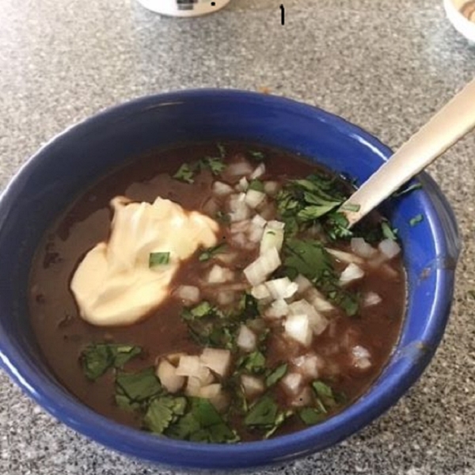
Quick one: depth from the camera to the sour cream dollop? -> 477 mm.
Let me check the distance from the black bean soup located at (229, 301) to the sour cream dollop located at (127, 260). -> 40 mm.
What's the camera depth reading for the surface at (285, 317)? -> 461 mm.
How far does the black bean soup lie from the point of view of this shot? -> 466 mm.
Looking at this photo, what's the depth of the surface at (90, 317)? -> 461 mm.
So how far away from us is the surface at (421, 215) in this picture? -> 467 mm.
